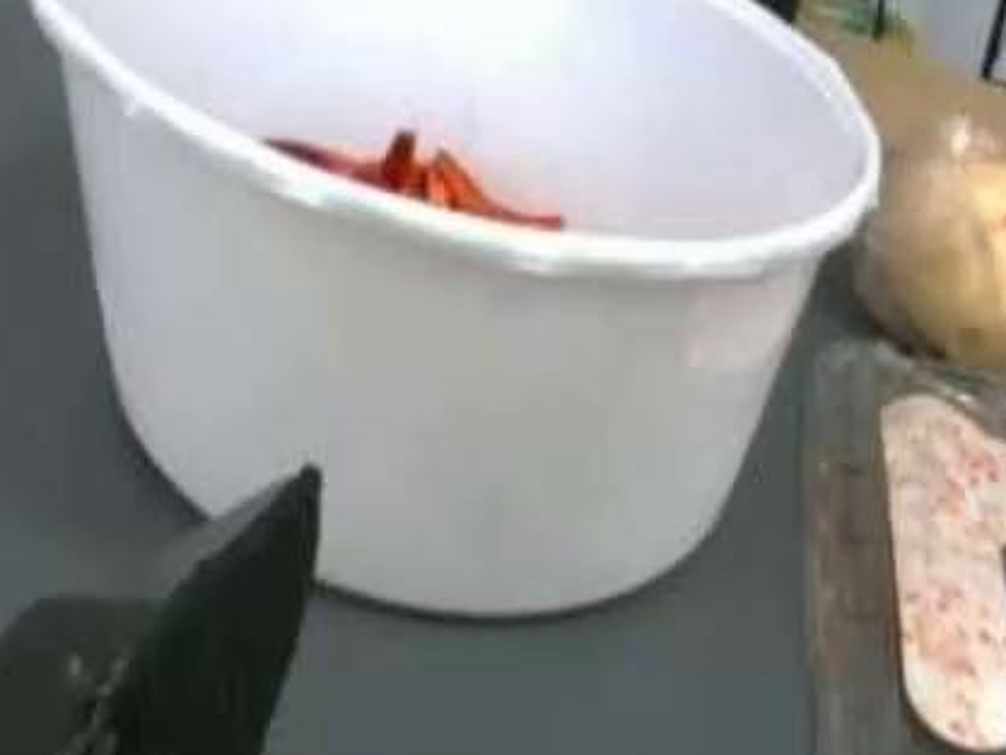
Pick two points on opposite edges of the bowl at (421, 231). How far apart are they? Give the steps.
Physical span ≈ 17.2 cm
Edge pixels: (61, 57), (762, 397)
Apparent span = sqrt((762 - 61)^2 + (397 - 57)^2) = 779 px
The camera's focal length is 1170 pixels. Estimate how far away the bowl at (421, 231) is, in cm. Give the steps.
Depth = focal length * physical span / apparent span = 1170 * 17.2 / 779 = 25.8 cm
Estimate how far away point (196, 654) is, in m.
0.098
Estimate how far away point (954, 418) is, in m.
0.414
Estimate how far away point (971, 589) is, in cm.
35.6
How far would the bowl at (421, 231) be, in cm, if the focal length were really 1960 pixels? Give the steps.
Depth = focal length * physical span / apparent span = 1960 * 17.2 / 779 = 43.3 cm
